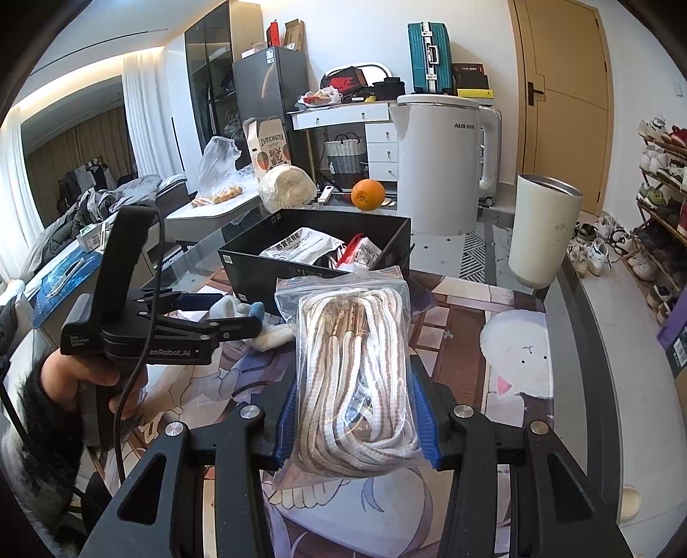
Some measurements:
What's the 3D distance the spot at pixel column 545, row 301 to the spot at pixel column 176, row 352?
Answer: Around 36.0 cm.
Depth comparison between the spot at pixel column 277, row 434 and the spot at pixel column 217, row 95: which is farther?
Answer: The spot at pixel column 217, row 95.
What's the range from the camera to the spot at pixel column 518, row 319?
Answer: Around 23.7 cm.
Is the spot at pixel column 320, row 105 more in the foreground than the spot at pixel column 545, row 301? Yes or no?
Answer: No.
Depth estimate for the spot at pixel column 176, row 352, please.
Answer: Around 14.2 cm.
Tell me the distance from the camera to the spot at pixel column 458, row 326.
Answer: Around 24.2 cm.
